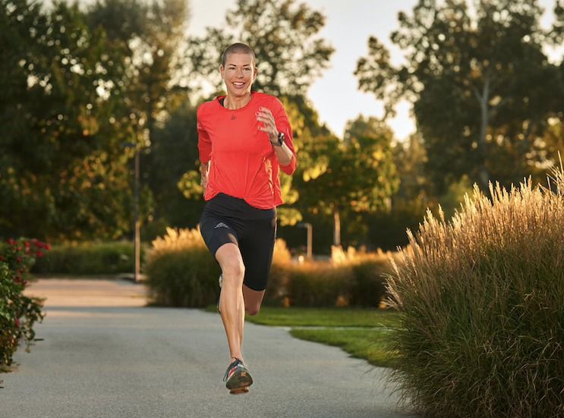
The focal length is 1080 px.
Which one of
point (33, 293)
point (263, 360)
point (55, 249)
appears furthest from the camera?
point (55, 249)

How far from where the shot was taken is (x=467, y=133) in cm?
5438

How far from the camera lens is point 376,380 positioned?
10164mm

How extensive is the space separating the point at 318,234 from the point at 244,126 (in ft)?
172

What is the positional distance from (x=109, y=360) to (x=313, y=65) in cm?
4550

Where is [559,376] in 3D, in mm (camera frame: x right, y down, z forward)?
(1757, 1064, 6836)

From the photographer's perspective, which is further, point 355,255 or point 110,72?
point 110,72

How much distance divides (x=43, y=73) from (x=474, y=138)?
24797 mm

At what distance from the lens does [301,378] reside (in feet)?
34.0

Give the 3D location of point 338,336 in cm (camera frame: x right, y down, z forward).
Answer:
(81, 183, 1543)

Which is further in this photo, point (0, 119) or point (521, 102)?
point (521, 102)

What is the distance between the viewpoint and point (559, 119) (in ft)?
175

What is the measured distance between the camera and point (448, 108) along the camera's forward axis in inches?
2019

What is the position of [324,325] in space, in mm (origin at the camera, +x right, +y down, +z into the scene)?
(728, 2001, 18453)

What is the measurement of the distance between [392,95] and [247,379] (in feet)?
156

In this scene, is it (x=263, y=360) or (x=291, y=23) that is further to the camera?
(x=291, y=23)

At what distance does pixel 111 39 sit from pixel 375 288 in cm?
4143

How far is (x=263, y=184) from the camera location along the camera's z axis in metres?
7.39

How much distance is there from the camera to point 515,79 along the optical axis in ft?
169

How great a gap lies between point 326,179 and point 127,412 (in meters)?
37.5

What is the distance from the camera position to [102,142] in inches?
1448

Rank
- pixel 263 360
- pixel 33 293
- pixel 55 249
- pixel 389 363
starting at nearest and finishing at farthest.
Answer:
pixel 389 363, pixel 263 360, pixel 33 293, pixel 55 249

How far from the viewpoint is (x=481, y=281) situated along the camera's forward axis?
7352mm
